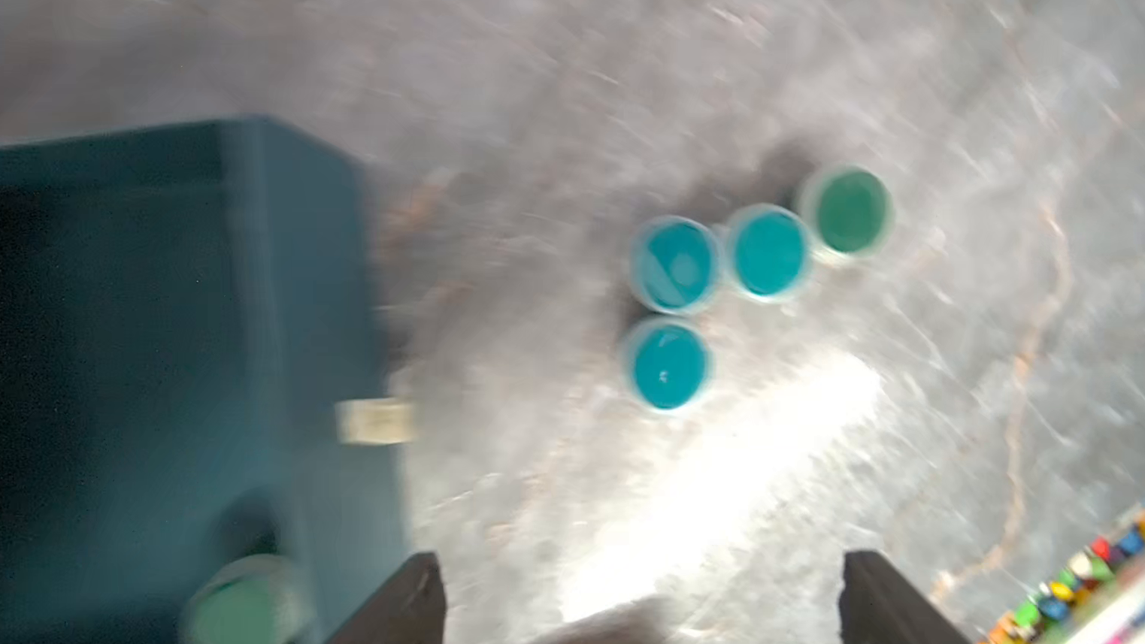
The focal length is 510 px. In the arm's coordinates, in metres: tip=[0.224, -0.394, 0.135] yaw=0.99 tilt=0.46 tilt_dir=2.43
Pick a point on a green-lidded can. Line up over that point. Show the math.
Green-lidded can: pixel (842, 202)
Where the gripper would land: (616, 415)
Gap right in the picture ≈ 0.081 m
Gap up in the picture ≈ 0.079 m
Picture right, in the arm's axes = (cos(yaw), sin(yaw)) = (cos(0.99), sin(0.99)) = (0.549, 0.836)
Picture up, in the arm's axes = (-sin(yaw), cos(yaw)) = (-0.836, 0.549)
Move = gap right * picture right + gap up * picture up = 0.081 * (0.549, 0.836) + 0.079 * (-0.836, 0.549) = (-0.022, 0.111) m
Target = tip + move = (0.224, -0.394) + (-0.022, 0.111) = (0.202, -0.283) m
Distance to move = sqrt((-0.022)^2 + 0.111^2) = 0.113 m
Lined up before the move (within 0.02 m)? 0.113 >= 0.02, so no
